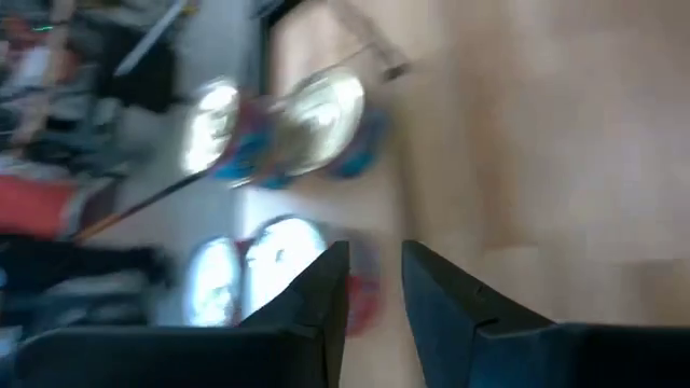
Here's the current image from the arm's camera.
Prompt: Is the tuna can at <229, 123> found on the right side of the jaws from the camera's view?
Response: no

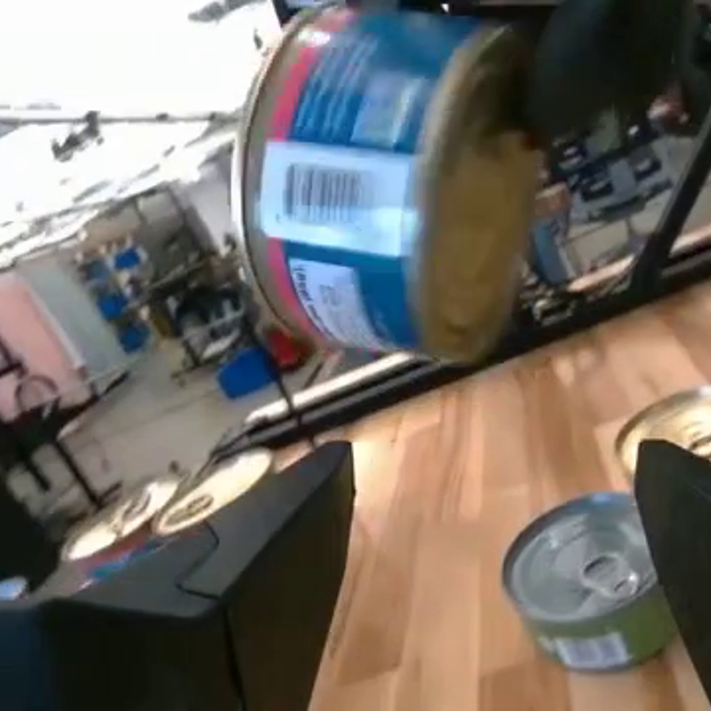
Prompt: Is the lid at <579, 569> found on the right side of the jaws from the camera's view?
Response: yes

